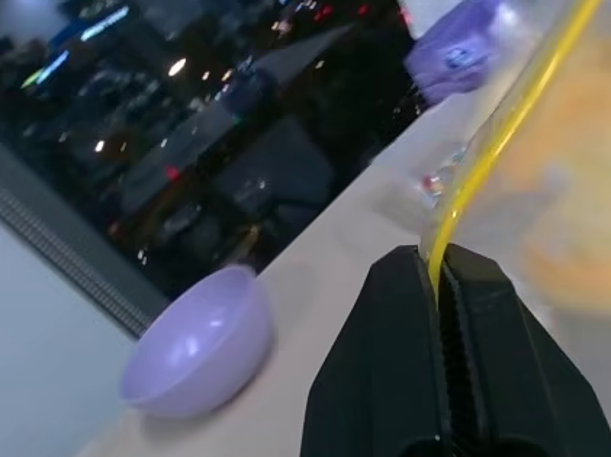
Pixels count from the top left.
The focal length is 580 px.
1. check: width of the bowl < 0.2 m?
yes
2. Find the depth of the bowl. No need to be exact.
Somewhere near 0.40 m.
